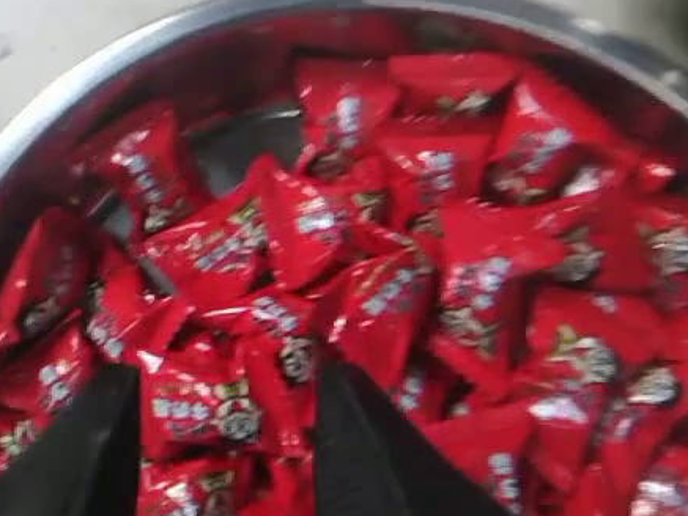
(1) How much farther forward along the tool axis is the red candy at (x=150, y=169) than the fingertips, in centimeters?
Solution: approx. 8.9 cm
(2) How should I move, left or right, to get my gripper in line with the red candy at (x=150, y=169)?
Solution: left
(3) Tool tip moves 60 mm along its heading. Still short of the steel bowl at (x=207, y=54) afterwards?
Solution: yes
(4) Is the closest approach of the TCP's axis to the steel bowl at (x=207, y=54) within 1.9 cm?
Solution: no
